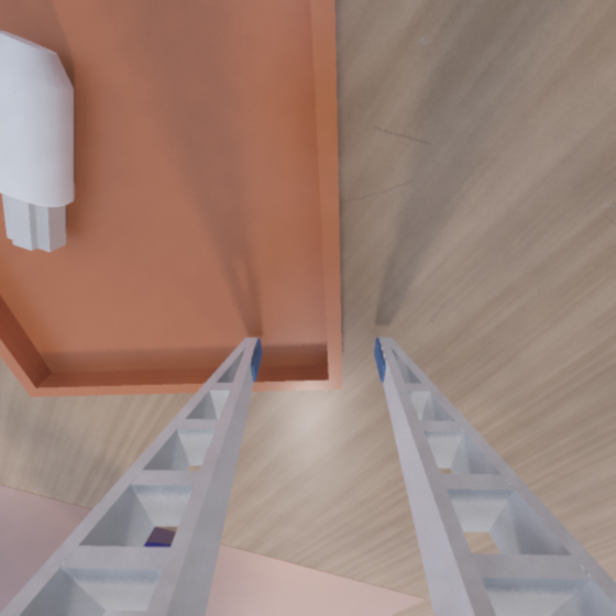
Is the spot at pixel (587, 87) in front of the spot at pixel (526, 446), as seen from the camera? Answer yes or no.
yes
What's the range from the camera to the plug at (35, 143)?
7.3 centimeters
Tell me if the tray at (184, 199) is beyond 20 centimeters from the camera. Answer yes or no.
no
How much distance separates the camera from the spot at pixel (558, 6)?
6.9 centimeters
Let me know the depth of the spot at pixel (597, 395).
12.9 centimeters
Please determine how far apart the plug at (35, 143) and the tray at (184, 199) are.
3.4 centimeters
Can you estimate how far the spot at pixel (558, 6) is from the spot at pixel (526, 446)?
16.4 centimeters
